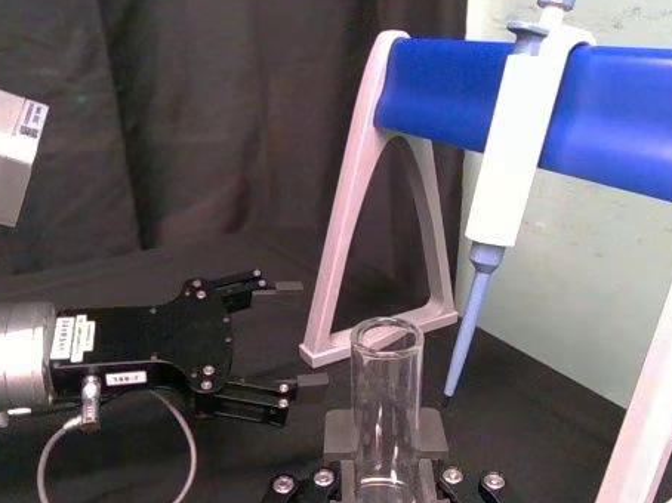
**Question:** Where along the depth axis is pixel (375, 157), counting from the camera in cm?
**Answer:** 47.5 cm.

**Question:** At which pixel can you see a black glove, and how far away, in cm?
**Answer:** Not visible.

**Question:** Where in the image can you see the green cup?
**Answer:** Not visible.

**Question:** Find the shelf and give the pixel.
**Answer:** Not visible.

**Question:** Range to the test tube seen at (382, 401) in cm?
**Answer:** 14.4 cm.

